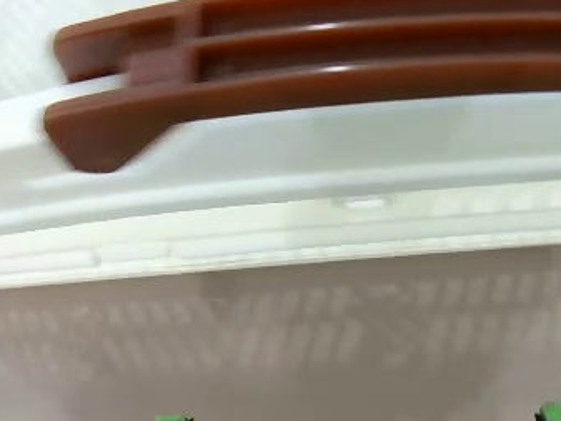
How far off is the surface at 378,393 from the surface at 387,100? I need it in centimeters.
20.6
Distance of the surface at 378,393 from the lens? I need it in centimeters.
25.1
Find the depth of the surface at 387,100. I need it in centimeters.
6.9
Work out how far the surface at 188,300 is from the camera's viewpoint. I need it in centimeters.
27.5
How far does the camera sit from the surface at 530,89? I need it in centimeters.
6.5
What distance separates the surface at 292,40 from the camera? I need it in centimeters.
6.7
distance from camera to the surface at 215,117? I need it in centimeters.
7.3
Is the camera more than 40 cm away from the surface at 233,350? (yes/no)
No.
